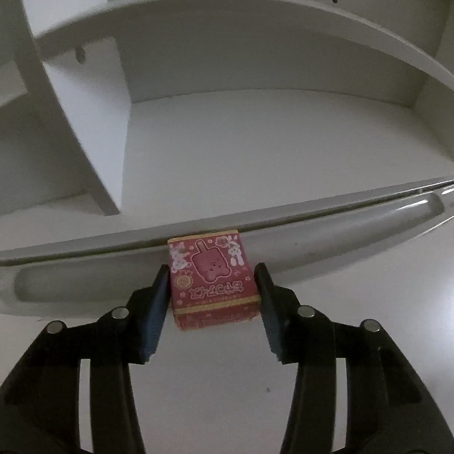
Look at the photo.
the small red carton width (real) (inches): 1.6
